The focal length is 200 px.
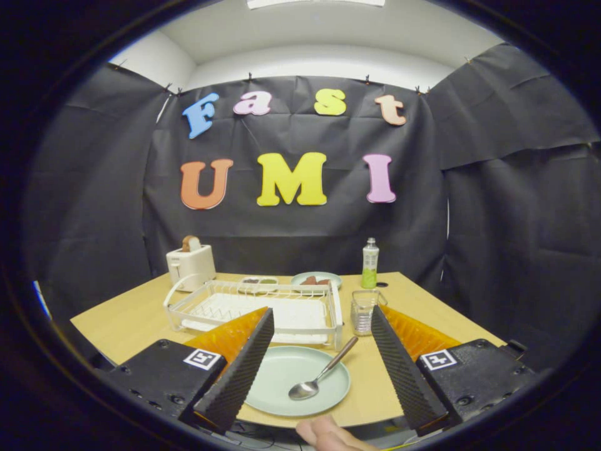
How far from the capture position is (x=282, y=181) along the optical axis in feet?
3.254

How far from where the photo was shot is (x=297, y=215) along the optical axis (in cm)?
99.4

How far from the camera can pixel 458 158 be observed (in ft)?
2.540

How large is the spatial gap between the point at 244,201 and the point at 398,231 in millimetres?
820

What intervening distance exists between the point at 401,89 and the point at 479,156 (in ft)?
2.661

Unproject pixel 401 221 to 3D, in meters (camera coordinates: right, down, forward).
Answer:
(0.533, -0.028, 0.978)

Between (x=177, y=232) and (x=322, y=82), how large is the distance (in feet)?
4.409

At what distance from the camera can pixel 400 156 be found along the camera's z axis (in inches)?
37.31

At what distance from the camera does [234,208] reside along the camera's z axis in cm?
99.4

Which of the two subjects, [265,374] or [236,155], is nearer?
[265,374]

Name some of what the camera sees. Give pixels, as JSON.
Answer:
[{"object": "metal spoon", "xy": [304, 390]}, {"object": "wooden tabletop", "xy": [126, 320]}]

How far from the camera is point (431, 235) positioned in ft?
3.132

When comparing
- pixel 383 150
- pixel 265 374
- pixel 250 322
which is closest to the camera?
pixel 250 322

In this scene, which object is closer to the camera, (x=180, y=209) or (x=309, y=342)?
(x=309, y=342)

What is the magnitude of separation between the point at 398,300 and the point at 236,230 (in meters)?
0.814

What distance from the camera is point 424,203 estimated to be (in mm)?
957

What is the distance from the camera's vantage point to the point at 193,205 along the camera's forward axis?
3.212ft

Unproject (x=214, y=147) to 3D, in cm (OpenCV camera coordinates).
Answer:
(-49.1, -49.3, 96.9)
